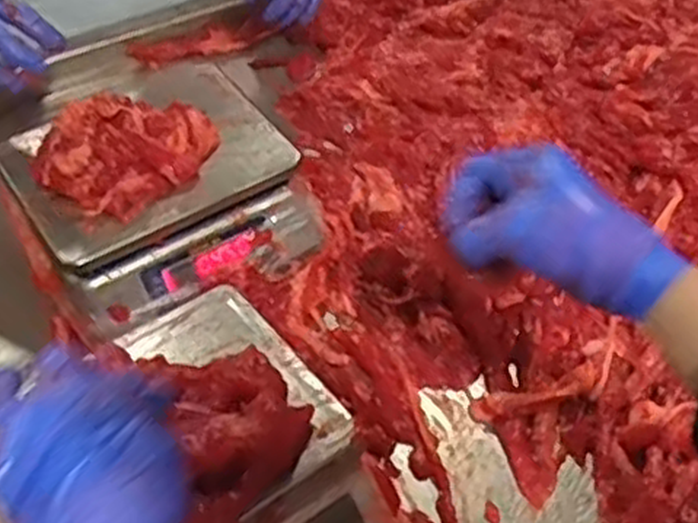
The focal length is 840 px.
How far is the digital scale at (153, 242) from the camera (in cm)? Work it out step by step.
Opposite edges: (49, 252), (293, 142)
Actual size ≈ 25.1 cm
Apparent size = sqrt((293 - 49)^2 + (252 - 142)^2) = 268 px
Distance = focal length * actual size / apparent size = 840 * 25.1 / 268 = 78.7 cm
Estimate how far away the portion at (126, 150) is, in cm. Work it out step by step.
Opposite edges: (34, 155), (212, 154)
Actual size ≈ 15.4 cm
Apparent size = sqrt((212 - 34)^2 + (155 - 154)^2) = 178 px
Distance = focal length * actual size / apparent size = 840 * 15.4 / 178 = 72.7 cm
